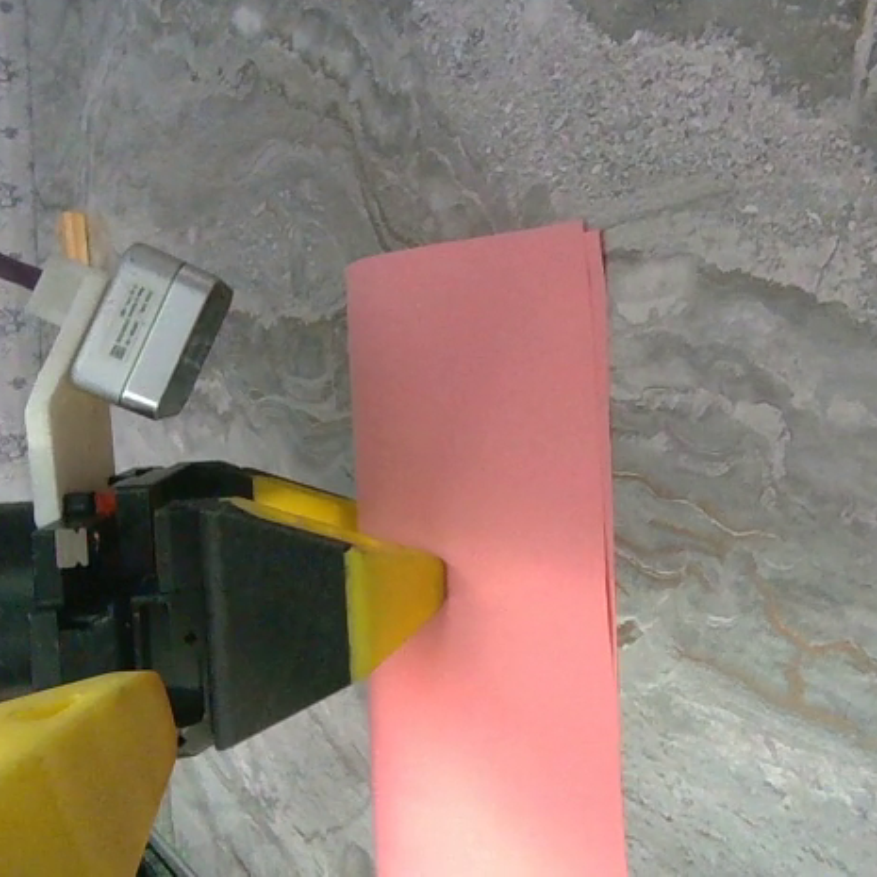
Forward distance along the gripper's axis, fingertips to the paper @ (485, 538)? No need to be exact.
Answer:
Approximately 11 centimetres.
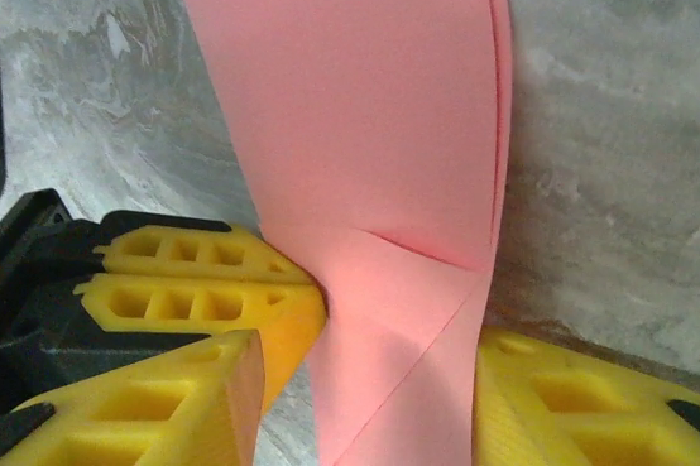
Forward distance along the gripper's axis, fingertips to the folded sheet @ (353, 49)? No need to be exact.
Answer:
Approximately 4 centimetres.
